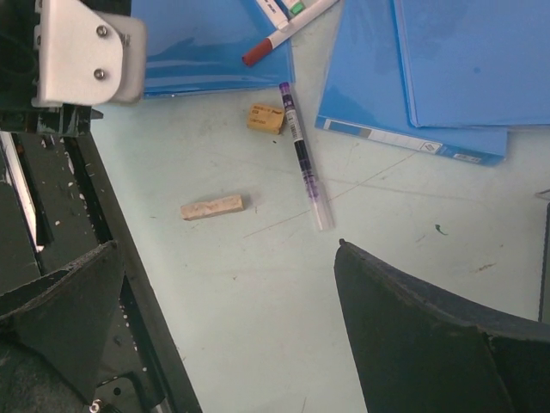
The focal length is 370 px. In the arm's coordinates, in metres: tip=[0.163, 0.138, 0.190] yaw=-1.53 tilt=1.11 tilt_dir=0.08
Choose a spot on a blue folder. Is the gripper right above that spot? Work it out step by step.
Blue folder: pixel (498, 53)
Going straight down, the gripper lands at: (247, 269)
Gap right in the picture ~ 0.228 m
Gap up in the picture ~ 0.187 m
Picture right, in the arm's axes = (cos(yaw), sin(yaw)) = (cos(-1.53), sin(-1.53)) = (0.041, -0.999)
Picture up, in the arm's axes = (-sin(yaw), cos(yaw)) = (0.999, 0.041)
Move = gap right * picture right + gap up * picture up = 0.228 * (0.041, -0.999) + 0.187 * (0.999, 0.041) = (0.196, -0.220) m
New position = tip + move = (0.163, 0.138) + (0.196, -0.220) = (0.359, -0.082) m
Length of the move = sqrt(0.196**2 + (-0.220)**2) = 0.295 m
Lined up (within 0.02 m)? 0.295 >= 0.02, so no
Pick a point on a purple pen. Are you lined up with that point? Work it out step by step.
Purple pen: pixel (318, 206)
Going straight down, the gripper lands at: (247, 269)
Gap right in the picture ~ 0.064 m
Gap up in the picture ~ 0.054 m
Picture right, in the arm's axes = (cos(yaw), sin(yaw)) = (cos(-1.53), sin(-1.53)) = (0.041, -0.999)
Picture up, in the arm's axes = (-sin(yaw), cos(yaw)) = (0.999, 0.041)
Move = gap right * picture right + gap up * picture up = 0.064 * (0.041, -0.999) + 0.054 * (0.999, 0.041) = (0.057, -0.062) m
New position = tip + move = (0.163, 0.138) + (0.057, -0.062) = (0.220, 0.076) m
Length of the move = sqrt(0.057**2 + (-0.062)**2) = 0.084 m
Lined up (within 0.02 m)? 0.084 >= 0.02, so no
